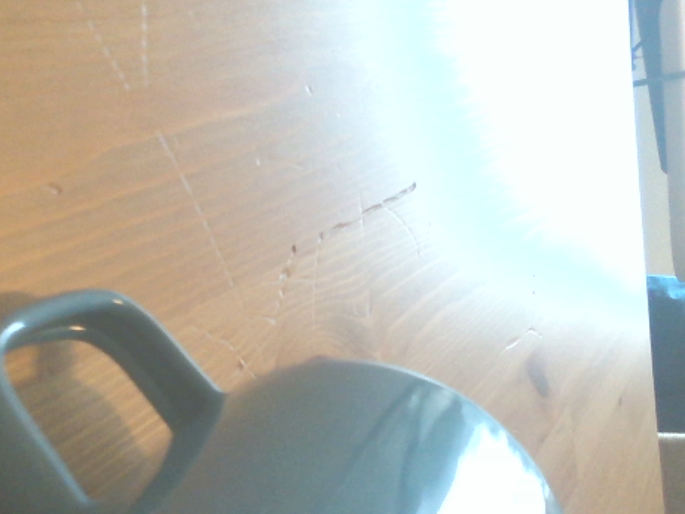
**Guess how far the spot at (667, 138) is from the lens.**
Roughly 86 centimeters.

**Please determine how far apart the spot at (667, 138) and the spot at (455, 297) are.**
Roughly 60 centimeters.

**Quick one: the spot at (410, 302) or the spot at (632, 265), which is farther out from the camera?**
The spot at (632, 265).

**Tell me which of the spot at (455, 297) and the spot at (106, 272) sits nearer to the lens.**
The spot at (106, 272).

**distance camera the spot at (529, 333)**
Roughly 42 centimeters.

